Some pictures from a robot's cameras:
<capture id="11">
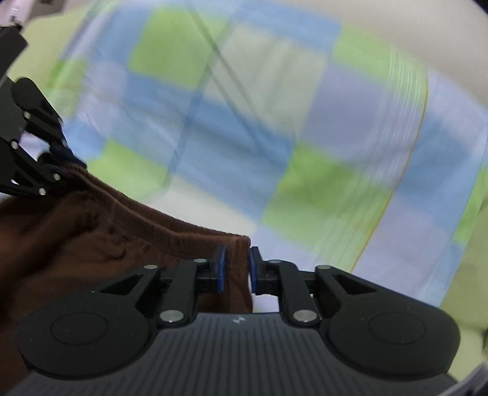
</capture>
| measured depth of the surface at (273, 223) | 28.2 cm |
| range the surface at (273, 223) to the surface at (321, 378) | 24.9 cm |
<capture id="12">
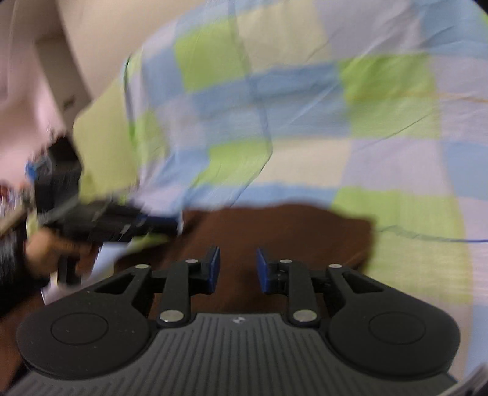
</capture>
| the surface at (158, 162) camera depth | 61.9 cm |
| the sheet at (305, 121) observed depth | 36.9 cm |
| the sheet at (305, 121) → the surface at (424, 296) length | 32.7 cm |
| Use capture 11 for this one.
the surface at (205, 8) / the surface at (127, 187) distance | 30.7 cm |
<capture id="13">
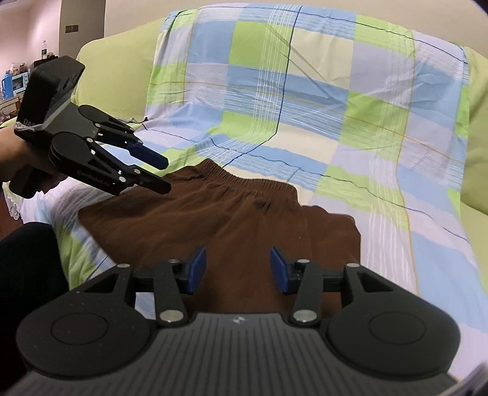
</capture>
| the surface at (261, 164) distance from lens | 46.4 cm |
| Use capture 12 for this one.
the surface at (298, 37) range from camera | 29.0 cm |
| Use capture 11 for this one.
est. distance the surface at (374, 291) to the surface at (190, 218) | 27.8 cm |
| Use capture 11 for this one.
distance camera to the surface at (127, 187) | 33.5 cm |
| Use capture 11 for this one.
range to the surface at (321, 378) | 3.4 cm |
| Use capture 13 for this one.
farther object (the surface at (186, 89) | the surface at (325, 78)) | The surface at (186, 89) |
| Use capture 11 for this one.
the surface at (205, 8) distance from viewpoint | 24.1 cm |
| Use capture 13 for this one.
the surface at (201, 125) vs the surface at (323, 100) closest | The surface at (323, 100) |
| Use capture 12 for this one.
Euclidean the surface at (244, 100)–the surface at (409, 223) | 35.2 cm |
